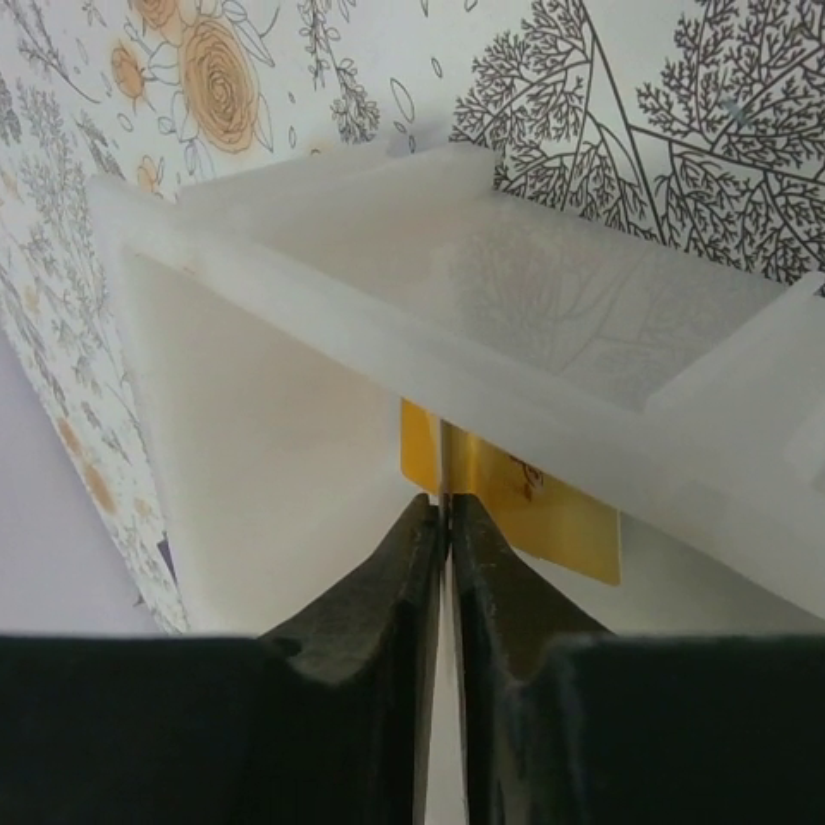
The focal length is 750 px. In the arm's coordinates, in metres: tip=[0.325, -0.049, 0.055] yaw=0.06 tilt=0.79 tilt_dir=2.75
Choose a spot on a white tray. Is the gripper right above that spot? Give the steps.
White tray: at (492, 365)
Going straight down, the gripper lands at: (591, 410)
Error right in the image ≈ 0.031 m (as if seen from straight overhead; perspective puts the point's pixel left of the landing spot)
Error up in the image ≈ 0.054 m
Image right, in the arm's axes = (cos(yaw), sin(yaw)) = (cos(0.06), sin(0.06)) = (0.998, 0.060)
Image up, in the arm's axes = (-sin(yaw), cos(yaw)) = (-0.060, 0.998)
Move = error right × image right + error up × image up = 0.031 × (0.998, 0.060) + 0.054 × (-0.060, 0.998) = (0.028, 0.056) m
Target = tip + move = (0.325, -0.049) + (0.028, 0.056) = (0.353, 0.007) m
Length of the move = √(0.028² + 0.056²) = 0.063 m
Lined up (within 0.02 m)? 0.063 ≥ 0.02, so no
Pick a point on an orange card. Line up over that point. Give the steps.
Orange card: at (526, 501)
Going straight down, the gripper lands at: (591, 410)
Error right in the image ≈ -0.010 m
Error up in the image ≈ -0.025 m
Image right, in the arm's axes = (cos(yaw), sin(yaw)) = (cos(0.06), sin(0.06)) = (0.998, 0.060)
Image up, in the arm's axes = (-sin(yaw), cos(yaw)) = (-0.060, 0.998)
Move = error right × image right + error up × image up = -0.010 × (0.998, 0.060) + (-0.025) × (-0.060, 0.998) = (-0.008, -0.026) m
Target = tip + move = (0.325, -0.049) + (-0.008, -0.026) = (0.317, -0.075) m
Length of the move = √((-0.008)² + (-0.026)²) = 0.027 m
Lined up before the move (within 0.02 m)? 0.027 ≥ 0.02, so no
